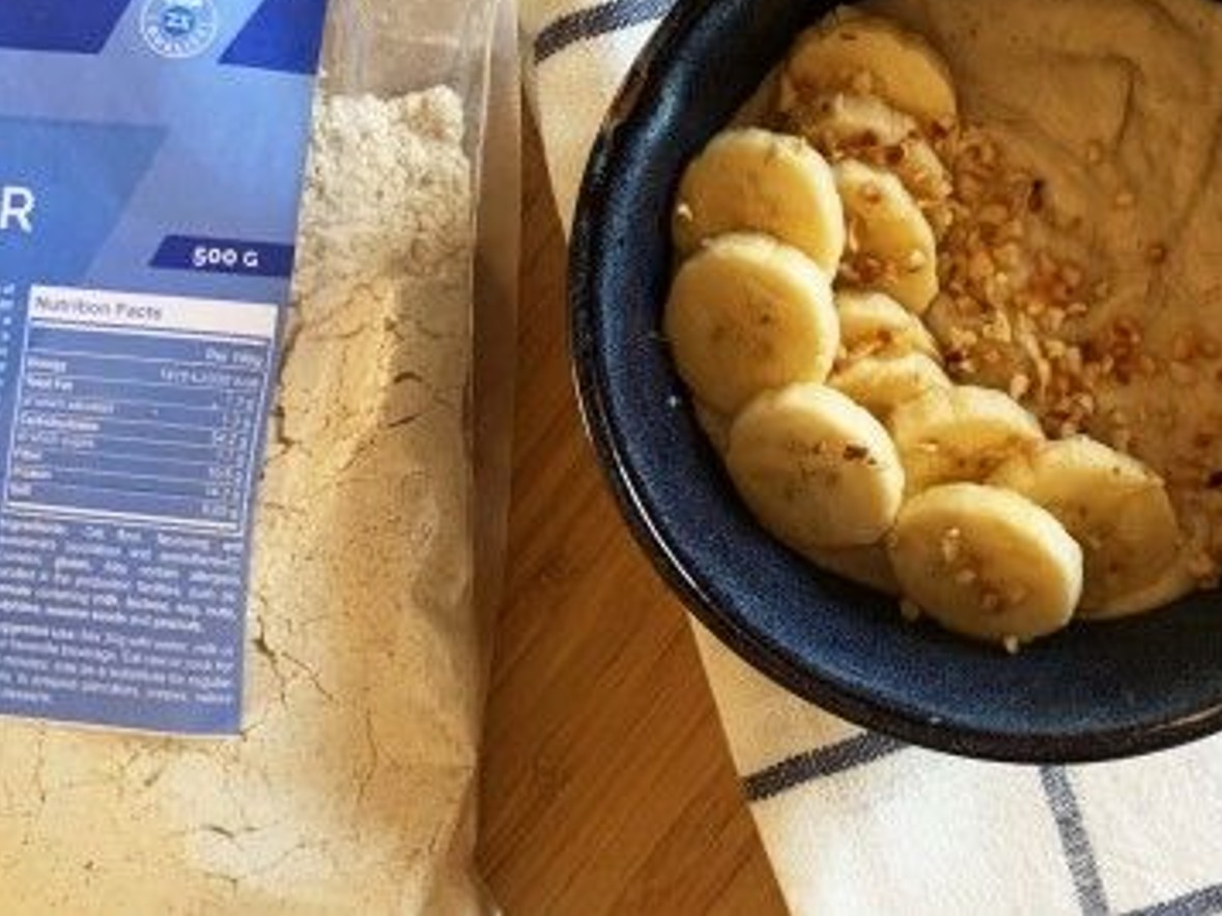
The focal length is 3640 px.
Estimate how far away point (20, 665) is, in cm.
62.9
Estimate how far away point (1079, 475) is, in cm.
59.9
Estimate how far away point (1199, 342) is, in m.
0.613
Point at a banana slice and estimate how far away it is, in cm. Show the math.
Location: (1106, 522)
Endpoints: (1045, 445), (1170, 599)
Apparent size = sqrt((1170 - 1045)^2 + (599 - 445)^2) = 198 px
Actual size: about 3.3 cm
Distance = focal length * actual size / apparent size = 3640 * 3.3 / 198 = 60.7 cm
